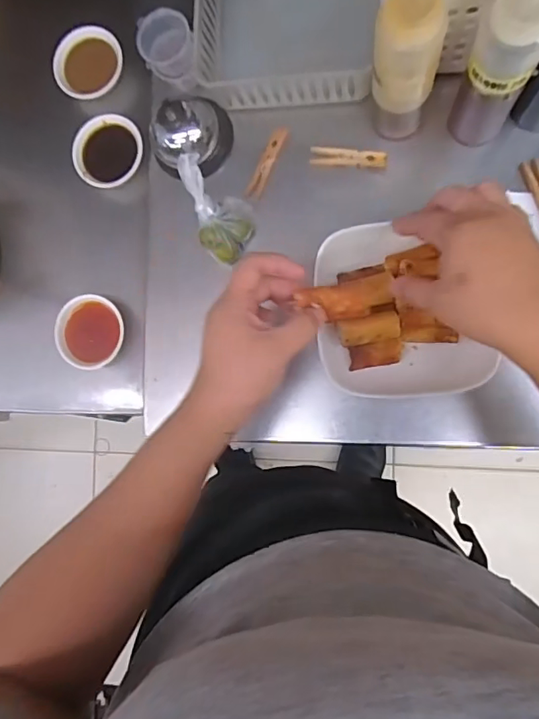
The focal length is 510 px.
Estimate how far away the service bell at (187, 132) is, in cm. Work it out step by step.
Edges: (150, 135), (233, 135)
Actual span ≈ 7.9 cm
Apparent span = 233 - 150 = 83 px
Depth = focal length × actual span / apparent span = 510 × 7.9 / 83 = 48.5 cm
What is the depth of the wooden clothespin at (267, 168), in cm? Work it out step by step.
Edges: (283, 127), (250, 201)
Actual span ≈ 7.7 cm
Apparent span = √((283 - 250)² + (201 - 127)²) = 81 px
Depth = focal length × actual span / apparent span = 510 × 7.7 / 81 = 48.5 cm
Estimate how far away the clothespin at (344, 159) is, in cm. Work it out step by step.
Edges: (312, 156), (387, 160)
Actual span ≈ 7.0 cm
Apparent span = √((387 - 312)² + (160 - 156)²) = 75 px
Depth = focal length × actual span / apparent span = 510 × 7.0 / 75 = 47.6 cm
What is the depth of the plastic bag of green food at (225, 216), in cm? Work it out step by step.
Edges: (194, 153), (229, 266)
Actual span ≈ 11.1 cm
Apparent span = √((229 - 194)² + (266 - 153)²) = 118 px
Depth = focal length × actual span / apparent span = 510 × 11.1 / 118 = 48.0 cm
